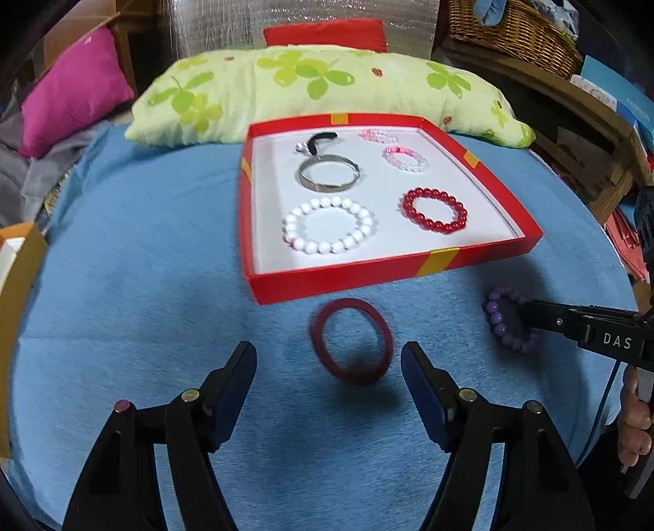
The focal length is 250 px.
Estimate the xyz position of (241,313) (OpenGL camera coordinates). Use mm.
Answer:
(-56, -22, -159)

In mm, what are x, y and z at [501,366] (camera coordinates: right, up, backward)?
(121, -60, -135)

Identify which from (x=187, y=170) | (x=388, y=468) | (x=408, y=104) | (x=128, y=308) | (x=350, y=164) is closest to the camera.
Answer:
(x=388, y=468)

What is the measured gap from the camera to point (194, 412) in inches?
2.55

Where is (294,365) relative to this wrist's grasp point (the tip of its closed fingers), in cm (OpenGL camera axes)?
(-1.8, -1.5, -1.0)

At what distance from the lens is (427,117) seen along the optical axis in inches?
12.67

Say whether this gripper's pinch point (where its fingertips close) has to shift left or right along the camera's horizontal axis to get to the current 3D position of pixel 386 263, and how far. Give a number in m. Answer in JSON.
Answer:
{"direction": "right", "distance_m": 0.037}

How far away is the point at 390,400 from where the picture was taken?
12.9 cm

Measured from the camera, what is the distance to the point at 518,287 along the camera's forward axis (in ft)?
0.564

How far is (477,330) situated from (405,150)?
233 mm

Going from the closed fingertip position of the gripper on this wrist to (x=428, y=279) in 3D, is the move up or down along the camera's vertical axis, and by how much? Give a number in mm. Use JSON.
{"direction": "up", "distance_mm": 35}

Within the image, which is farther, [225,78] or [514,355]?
[225,78]

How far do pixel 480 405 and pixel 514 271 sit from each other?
0.174m

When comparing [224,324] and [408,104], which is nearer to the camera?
[224,324]

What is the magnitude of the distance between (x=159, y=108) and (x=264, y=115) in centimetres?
17.0

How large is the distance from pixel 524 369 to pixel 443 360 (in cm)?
7.3

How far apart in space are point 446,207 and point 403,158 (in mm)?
94

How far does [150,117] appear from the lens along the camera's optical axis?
0.808 feet

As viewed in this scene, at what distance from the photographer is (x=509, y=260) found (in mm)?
189

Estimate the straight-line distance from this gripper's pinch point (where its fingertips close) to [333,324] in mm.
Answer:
26

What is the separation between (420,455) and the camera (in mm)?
110

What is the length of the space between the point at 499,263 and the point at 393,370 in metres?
0.143

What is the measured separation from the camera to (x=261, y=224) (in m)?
0.201

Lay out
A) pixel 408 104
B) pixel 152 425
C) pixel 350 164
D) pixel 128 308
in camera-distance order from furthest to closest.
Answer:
pixel 408 104
pixel 350 164
pixel 128 308
pixel 152 425

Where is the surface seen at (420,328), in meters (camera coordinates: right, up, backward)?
(0.061, -0.031, -0.154)

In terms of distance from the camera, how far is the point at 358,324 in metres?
0.155

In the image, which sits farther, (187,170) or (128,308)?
(187,170)
